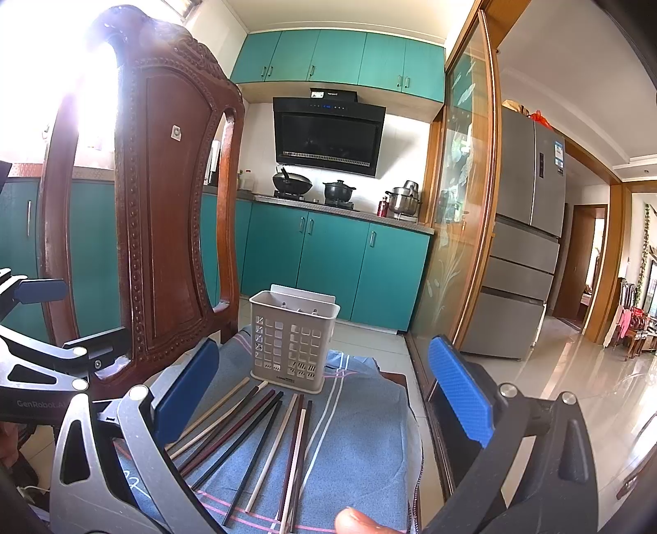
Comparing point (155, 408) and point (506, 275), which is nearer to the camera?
point (155, 408)

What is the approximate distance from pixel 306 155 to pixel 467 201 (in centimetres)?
141.5

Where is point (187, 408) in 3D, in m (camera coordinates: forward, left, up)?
(0.076, 0.053, -0.054)

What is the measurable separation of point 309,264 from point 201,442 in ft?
4.960

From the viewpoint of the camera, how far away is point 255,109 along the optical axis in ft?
6.794

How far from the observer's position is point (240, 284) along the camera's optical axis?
6.003 ft

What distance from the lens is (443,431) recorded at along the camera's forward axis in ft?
2.661

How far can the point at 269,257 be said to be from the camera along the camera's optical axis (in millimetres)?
1773

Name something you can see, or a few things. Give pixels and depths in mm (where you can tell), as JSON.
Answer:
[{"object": "chopsticks", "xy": [263, 436], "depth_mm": 290}, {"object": "glass sliding door", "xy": [464, 230]}, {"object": "holder", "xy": [294, 339], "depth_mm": 400}, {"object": "grey fridge", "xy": [526, 230], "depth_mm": 1308}]

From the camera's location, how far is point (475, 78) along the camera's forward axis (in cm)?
90.6

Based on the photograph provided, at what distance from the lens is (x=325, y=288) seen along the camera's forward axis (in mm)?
1752

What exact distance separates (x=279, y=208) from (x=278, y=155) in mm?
684

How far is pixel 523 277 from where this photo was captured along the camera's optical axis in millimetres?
1355

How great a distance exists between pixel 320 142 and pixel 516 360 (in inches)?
93.56

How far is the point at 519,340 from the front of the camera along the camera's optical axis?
4.627ft

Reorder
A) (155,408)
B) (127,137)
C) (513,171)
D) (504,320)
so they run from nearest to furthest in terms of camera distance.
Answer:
(155,408) → (127,137) → (513,171) → (504,320)

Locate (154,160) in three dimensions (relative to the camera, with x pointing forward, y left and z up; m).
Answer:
(0.271, 0.237, 0.148)
